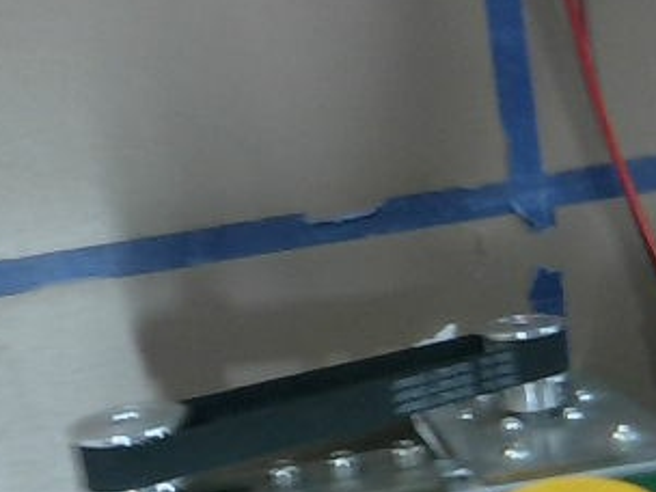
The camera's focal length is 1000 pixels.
[INFO] measured depth of the surface at [44, 281]: 0.292 metres
[INFO] distance from camera to the surface at [534, 249]: 0.310 metres
[INFO] the surface at [555, 400]/the surface at [337, 311] farther from lens: The surface at [337, 311]
[INFO] the surface at [57, 63] depth (from camera): 0.284 metres
[INFO] the surface at [158, 206] distance to camera: 0.293 metres
[INFO] the surface at [158, 24] depth from viewpoint: 0.286 metres
[INFO] Euclidean distance the surface at [44, 281] to the surface at [57, 63]: 0.064 metres
